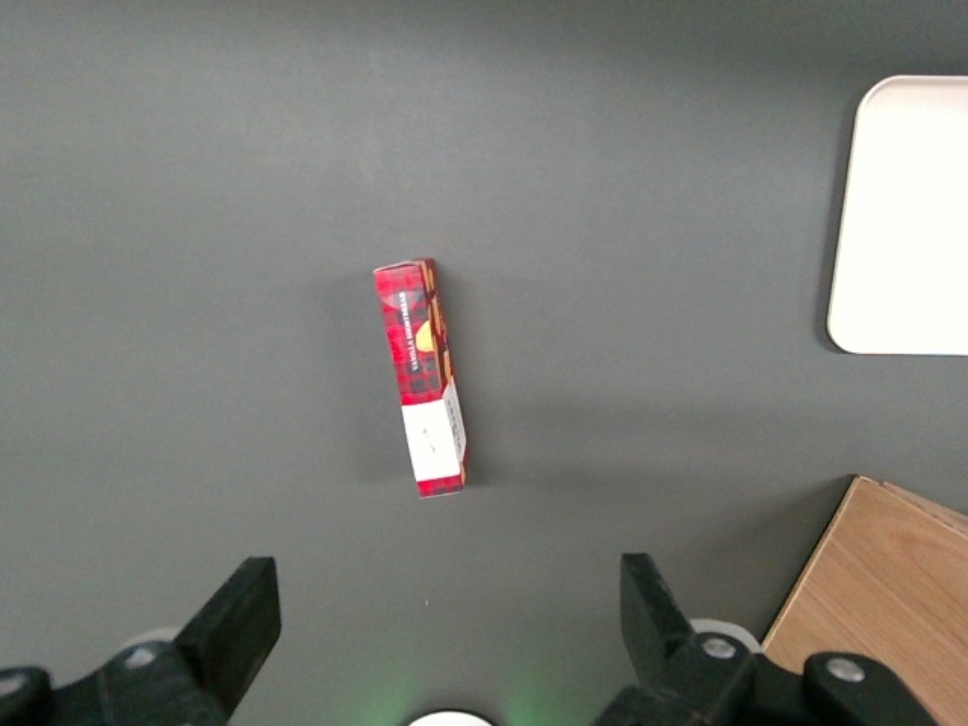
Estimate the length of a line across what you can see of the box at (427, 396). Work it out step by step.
Actual size ≈ 21.3 cm
Edge pixels: (402, 262), (445, 494)
Size in the image = √((445 - 402)² + (494 - 262)²) = 236 px
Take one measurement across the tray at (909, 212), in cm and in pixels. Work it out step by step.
Actual size ≈ 27.1 cm
Edge pixels: (896, 76), (896, 354)
Size in the image = 354 - 76 = 278 px
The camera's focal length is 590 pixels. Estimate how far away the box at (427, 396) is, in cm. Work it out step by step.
Distance = focal length · actual size / size in the image = 590 · 21.3 / 236 = 53.2 cm
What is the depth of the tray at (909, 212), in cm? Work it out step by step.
Distance = focal length · actual size / size in the image = 590 · 27.1 / 278 = 57.5 cm
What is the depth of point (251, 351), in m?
0.619
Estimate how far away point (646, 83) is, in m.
0.558
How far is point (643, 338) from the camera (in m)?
0.613
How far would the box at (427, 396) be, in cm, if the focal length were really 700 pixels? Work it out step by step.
Distance = focal length · actual size / size in the image = 700 · 21.3 / 236 = 63.2 cm
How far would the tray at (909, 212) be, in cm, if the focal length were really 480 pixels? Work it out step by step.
Distance = focal length · actual size / size in the image = 480 · 27.1 / 278 = 46.8 cm
